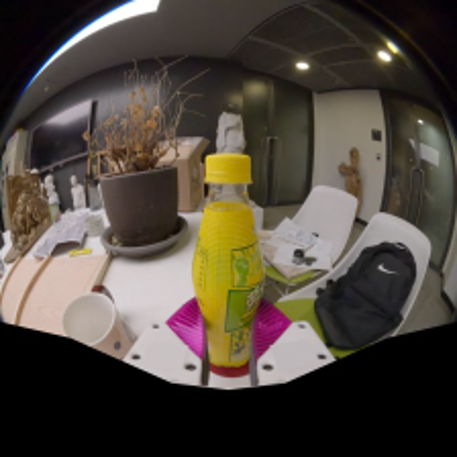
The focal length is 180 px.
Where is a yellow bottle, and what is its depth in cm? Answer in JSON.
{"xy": [227, 268], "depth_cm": 10.3}
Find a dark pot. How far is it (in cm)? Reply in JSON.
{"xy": [141, 209], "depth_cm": 37.5}
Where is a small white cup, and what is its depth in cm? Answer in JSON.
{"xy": [92, 319], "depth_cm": 16.0}
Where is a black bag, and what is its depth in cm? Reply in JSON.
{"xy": [366, 302], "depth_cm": 42.5}
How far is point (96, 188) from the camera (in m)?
0.770
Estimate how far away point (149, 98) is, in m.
1.827
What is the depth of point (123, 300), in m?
0.265
